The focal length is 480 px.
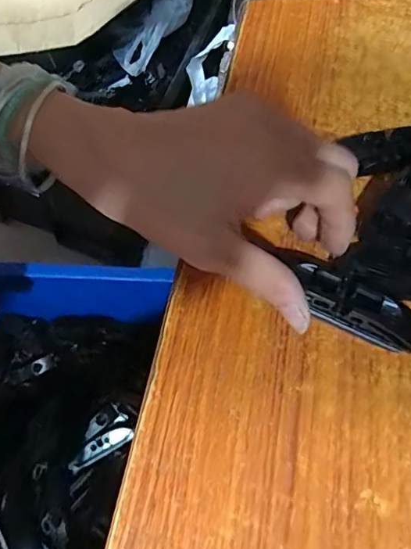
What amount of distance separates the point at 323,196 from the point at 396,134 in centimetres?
11.4

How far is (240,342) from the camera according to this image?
0.793ft

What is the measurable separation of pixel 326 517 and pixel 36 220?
2.224 ft

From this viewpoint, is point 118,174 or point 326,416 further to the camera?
point 326,416

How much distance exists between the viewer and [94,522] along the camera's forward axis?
22.40 inches

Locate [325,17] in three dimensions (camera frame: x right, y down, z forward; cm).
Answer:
(8.9, -18.6, 32.7)

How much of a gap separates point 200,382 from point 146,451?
0.035m

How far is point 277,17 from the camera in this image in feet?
1.084

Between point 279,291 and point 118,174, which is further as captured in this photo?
point 279,291

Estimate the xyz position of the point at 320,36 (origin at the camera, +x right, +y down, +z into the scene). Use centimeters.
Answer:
(8.2, -16.7, 32.0)

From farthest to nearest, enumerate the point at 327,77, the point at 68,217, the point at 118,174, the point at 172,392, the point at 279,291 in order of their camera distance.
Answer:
the point at 68,217
the point at 327,77
the point at 172,392
the point at 279,291
the point at 118,174

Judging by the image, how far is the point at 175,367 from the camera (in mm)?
233

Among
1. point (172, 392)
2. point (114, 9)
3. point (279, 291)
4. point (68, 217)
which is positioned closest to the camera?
point (279, 291)

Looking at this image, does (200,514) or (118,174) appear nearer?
(118,174)

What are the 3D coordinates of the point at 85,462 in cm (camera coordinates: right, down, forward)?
(-13.5, 19.3, 58.9)

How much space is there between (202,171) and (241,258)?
0.125ft

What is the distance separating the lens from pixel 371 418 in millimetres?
236

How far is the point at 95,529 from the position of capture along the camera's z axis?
0.566m

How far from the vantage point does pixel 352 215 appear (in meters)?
0.207

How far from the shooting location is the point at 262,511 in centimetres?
22.0

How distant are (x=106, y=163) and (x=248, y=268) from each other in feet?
0.234

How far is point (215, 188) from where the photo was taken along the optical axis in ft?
0.627

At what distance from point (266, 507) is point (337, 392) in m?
0.054
